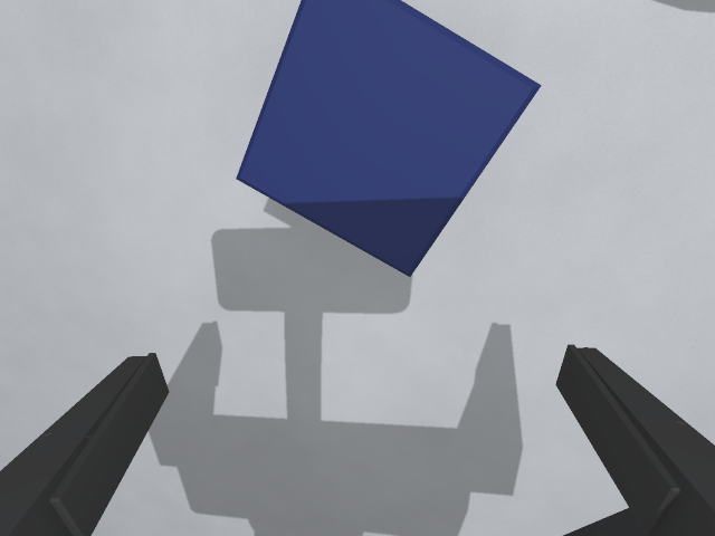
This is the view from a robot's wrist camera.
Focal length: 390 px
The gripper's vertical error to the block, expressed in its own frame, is 2.4 in up.
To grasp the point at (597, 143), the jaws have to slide right.
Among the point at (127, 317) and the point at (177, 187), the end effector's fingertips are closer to the point at (177, 187).
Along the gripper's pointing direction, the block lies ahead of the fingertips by 0.2 in.
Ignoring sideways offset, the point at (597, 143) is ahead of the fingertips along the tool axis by 1.6 in.
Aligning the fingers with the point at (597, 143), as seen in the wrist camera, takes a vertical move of 1.9 in up.
